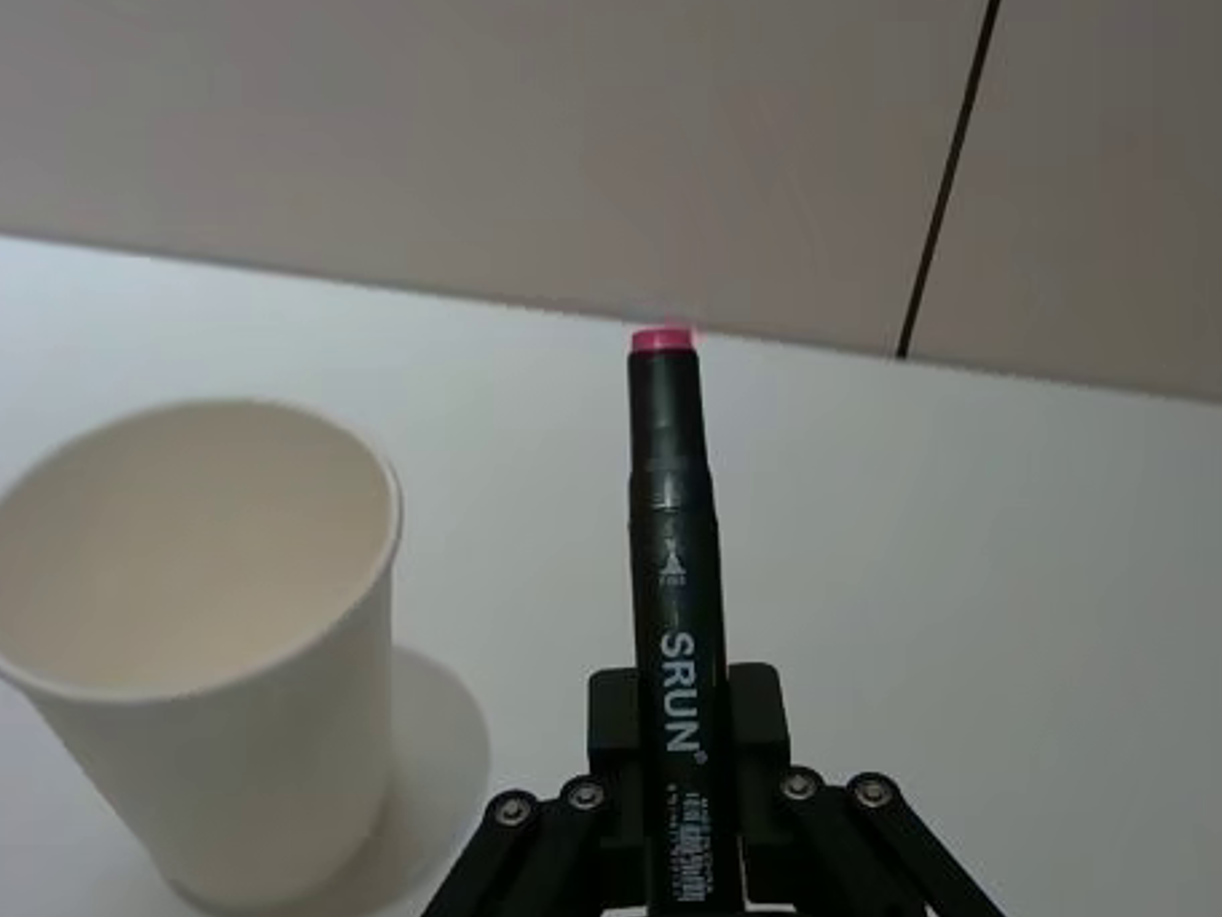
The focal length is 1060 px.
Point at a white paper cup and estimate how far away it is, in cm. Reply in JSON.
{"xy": [186, 642], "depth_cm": 27.7}
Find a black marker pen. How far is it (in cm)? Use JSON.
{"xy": [671, 521], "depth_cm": 16.4}
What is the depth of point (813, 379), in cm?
42.2
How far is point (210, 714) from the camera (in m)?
0.21
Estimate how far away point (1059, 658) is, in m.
0.34
